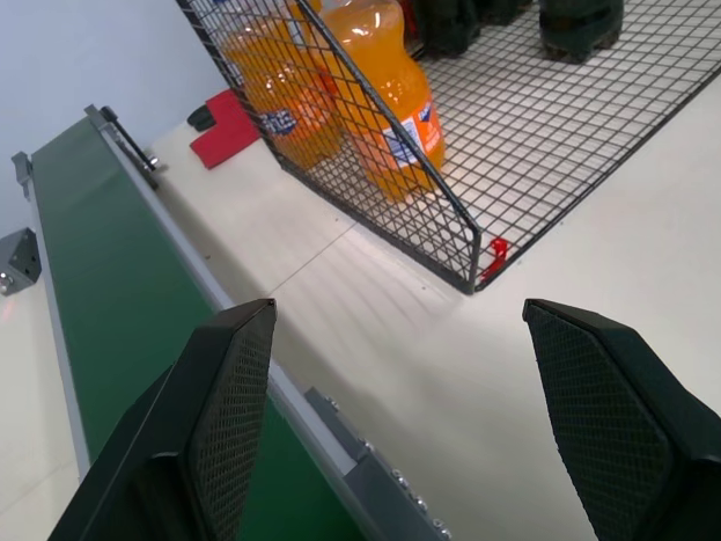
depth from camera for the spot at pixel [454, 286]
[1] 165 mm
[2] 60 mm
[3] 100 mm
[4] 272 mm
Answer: 4
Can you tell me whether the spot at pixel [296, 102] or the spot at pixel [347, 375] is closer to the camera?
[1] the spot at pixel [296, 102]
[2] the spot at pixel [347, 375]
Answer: 2
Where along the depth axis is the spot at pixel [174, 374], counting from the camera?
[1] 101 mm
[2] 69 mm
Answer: 2
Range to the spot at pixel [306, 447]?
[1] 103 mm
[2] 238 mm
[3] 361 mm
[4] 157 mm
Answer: 4
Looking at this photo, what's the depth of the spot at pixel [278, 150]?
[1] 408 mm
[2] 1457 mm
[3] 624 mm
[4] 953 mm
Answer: 1
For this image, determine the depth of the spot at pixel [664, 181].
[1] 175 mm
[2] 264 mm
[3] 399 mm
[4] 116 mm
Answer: 2
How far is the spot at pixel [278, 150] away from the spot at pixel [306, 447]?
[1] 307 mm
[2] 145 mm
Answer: 1
